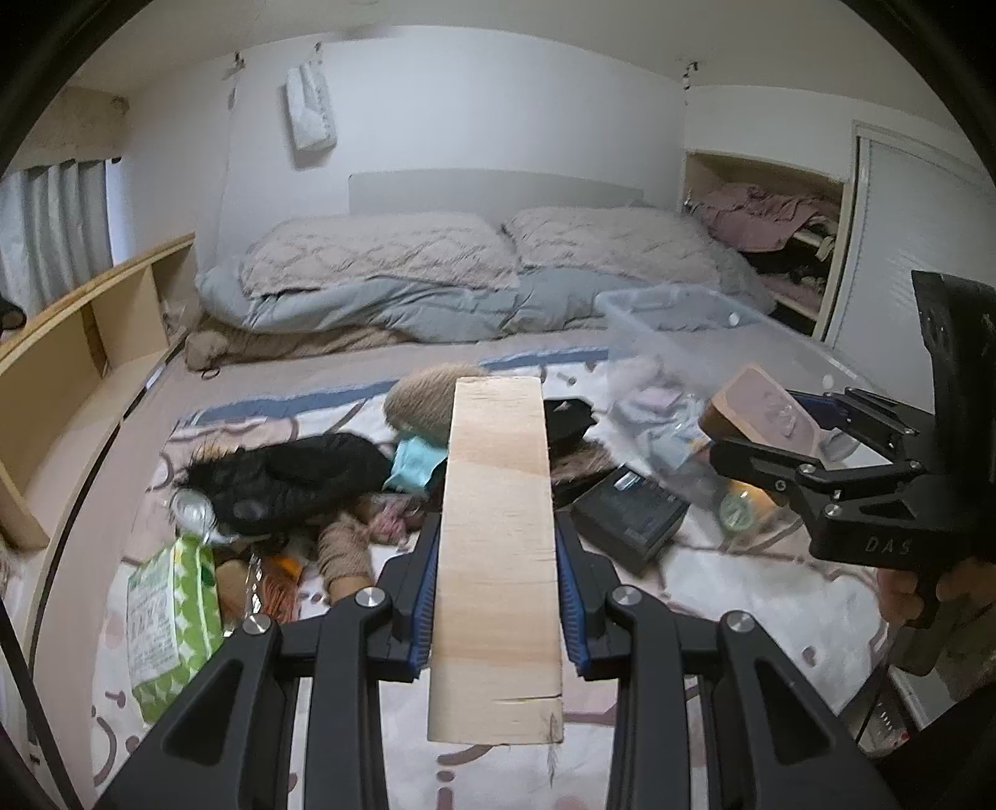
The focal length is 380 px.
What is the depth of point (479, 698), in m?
0.072
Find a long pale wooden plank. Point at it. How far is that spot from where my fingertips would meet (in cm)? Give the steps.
Where the fingertips would meet: at (493, 526), depth ≈ 13.1 cm
Long pale wooden plank: at (496, 628), depth ≈ 8.2 cm
Forward = object depth − fingertip depth = 8.2 − 13.1 = -4.9 cm
Right of the fingertips ≈ 0.1 cm
Down from the fingertips ≈ 1.3 cm
Straight-line distance = √(forward² + right² + down²) = √((-4.9)² + 0.1² + 1.3²) = 5.1 cm
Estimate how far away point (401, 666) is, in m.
0.064
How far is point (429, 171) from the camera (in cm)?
104.4
